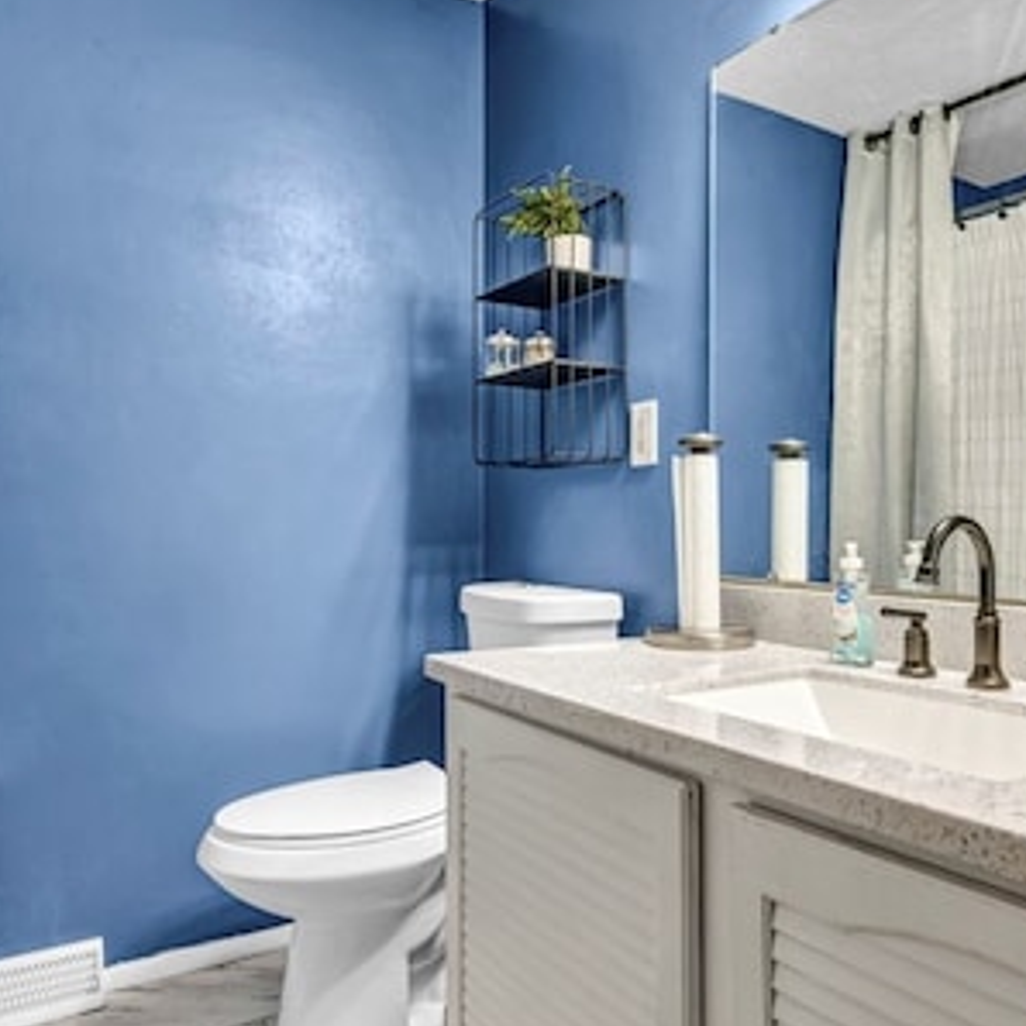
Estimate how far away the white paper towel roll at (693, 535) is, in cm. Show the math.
Opposite edges: (696, 432), (698, 638)
Real size ≈ 34.3 cm
Size in the image = √((698 - 696)² + (638 - 432)²) = 206 px
Focal length ≈ 940 px
Depth = focal length · real size / size in the image = 940 · 34.3 / 206 = 156.5 cm
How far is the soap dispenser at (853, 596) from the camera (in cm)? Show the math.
Opposite edges: (855, 541), (853, 666)
Real size ≈ 17.9 cm
Size in the image = √((855 - 853)² + (666 - 541)²) = 125 px
Depth = focal length · real size / size in the image = 940 · 17.9 / 125 = 134.6 cm
